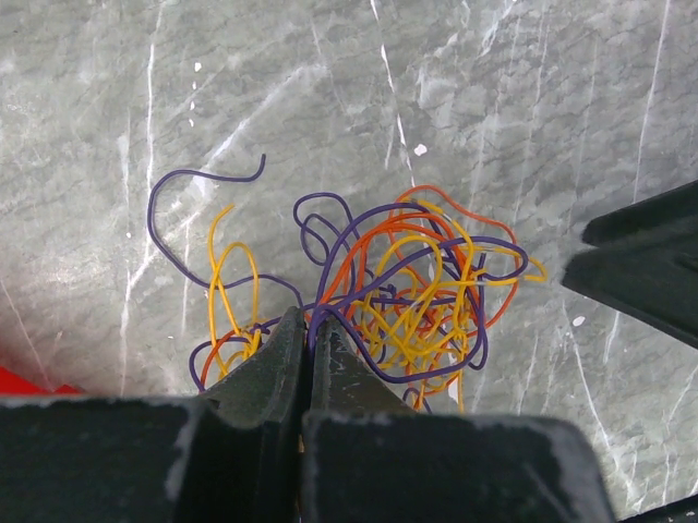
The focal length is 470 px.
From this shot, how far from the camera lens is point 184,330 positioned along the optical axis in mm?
249

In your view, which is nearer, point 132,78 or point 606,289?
point 606,289

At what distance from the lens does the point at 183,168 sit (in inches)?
9.66

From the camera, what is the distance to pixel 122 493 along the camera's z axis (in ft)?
0.097

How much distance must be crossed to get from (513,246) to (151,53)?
226mm

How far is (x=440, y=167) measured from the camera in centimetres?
27.0

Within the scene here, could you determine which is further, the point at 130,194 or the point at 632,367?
the point at 632,367

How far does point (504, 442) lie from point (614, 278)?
15.4cm

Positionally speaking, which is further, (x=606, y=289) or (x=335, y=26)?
(x=335, y=26)

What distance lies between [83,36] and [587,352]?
13.15 inches

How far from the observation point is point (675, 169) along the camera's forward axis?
297 millimetres

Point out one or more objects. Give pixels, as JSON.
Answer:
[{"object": "cables", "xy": [399, 286]}]

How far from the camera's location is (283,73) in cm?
25.3

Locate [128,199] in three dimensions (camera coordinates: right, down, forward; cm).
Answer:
(-11.5, -3.2, 24.1)

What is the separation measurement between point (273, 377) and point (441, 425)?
61 mm

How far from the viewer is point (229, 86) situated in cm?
24.8

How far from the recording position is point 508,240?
0.279 metres

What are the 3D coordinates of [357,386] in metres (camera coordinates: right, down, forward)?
(0.001, 0.023, 0.086)
